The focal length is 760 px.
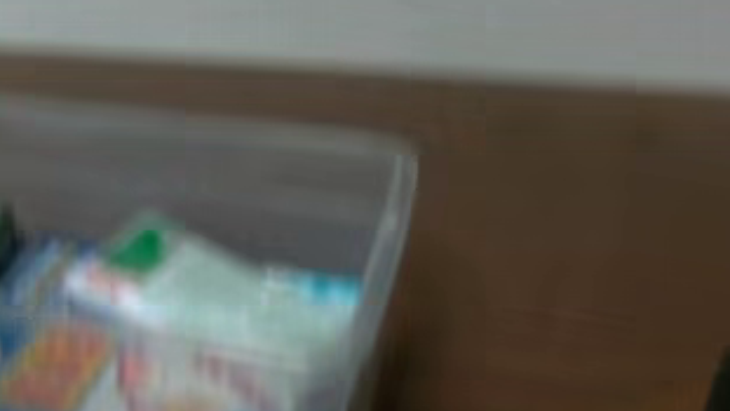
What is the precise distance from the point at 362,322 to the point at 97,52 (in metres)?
0.495

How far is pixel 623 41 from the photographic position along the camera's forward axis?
22.71 inches

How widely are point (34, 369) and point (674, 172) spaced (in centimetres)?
38.7

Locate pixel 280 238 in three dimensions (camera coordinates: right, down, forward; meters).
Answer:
(-0.038, 0.014, 0.343)

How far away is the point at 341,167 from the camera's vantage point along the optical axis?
0.326 m

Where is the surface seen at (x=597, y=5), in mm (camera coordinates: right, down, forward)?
(172, -148, 560)

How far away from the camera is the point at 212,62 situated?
63.2cm

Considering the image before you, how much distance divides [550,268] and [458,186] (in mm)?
88

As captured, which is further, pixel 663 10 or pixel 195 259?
pixel 663 10

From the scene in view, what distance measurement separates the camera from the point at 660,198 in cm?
46.9

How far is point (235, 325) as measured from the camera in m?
0.289

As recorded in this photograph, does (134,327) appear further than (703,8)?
No

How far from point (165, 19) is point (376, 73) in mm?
181

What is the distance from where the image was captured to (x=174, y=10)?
0.609 meters

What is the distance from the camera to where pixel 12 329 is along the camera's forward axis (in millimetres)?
267

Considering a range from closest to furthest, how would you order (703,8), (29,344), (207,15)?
1. (29,344)
2. (703,8)
3. (207,15)

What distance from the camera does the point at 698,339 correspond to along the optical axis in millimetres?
371

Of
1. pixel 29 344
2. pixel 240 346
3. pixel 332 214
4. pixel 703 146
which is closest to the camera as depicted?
pixel 240 346

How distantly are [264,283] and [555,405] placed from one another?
0.136 metres

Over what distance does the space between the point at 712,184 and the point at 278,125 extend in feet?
0.942

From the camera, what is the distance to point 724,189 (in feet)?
1.564

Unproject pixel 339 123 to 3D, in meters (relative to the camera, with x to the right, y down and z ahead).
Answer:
(-0.019, -0.060, 0.547)

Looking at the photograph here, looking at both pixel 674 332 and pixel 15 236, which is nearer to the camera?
pixel 15 236
